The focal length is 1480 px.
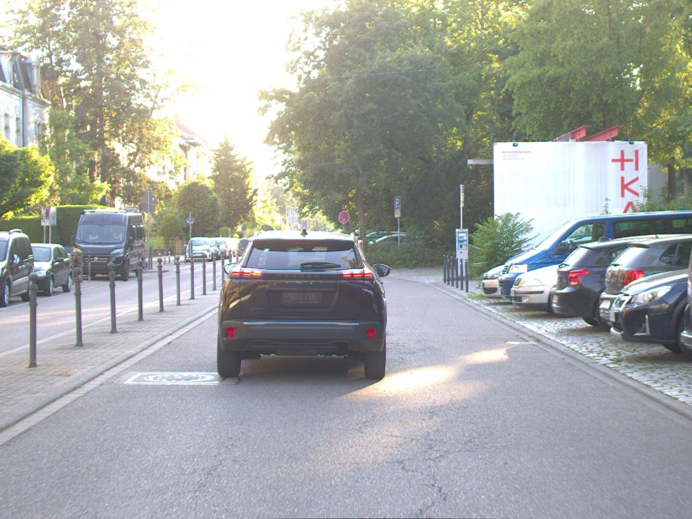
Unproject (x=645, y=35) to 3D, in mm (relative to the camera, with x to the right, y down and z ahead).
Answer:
(9924, -7375, 48996)

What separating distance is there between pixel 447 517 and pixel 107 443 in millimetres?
3626

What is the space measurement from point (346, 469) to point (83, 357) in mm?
8901

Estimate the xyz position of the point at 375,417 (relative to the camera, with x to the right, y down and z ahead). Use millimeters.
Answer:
(248, 1335, 12635)

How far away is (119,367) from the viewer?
54.3 feet

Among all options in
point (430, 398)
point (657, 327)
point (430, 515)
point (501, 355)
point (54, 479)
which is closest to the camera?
point (430, 515)

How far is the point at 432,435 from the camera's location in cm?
1141

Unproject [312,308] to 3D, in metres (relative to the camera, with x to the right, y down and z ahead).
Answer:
(-0.32, 0.47, 14.36)

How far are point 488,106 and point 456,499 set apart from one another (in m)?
70.9

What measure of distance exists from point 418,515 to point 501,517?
0.45 m

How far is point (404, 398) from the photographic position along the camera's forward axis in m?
13.9

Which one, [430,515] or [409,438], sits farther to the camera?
[409,438]

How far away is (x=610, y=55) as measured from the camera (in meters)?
48.2

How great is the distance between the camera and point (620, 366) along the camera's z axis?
17246 mm

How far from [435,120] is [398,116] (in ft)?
18.6

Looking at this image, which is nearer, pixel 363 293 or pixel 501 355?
pixel 363 293

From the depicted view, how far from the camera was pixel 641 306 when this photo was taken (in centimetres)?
1728

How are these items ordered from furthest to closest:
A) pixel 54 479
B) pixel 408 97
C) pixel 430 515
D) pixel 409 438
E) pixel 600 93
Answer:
pixel 408 97 > pixel 600 93 > pixel 409 438 > pixel 54 479 > pixel 430 515

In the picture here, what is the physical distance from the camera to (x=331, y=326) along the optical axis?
47.7 feet

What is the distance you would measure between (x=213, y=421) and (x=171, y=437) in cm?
90

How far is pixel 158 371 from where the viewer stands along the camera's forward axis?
53.8 feet

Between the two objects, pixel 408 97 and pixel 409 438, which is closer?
pixel 409 438

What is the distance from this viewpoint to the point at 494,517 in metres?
8.15
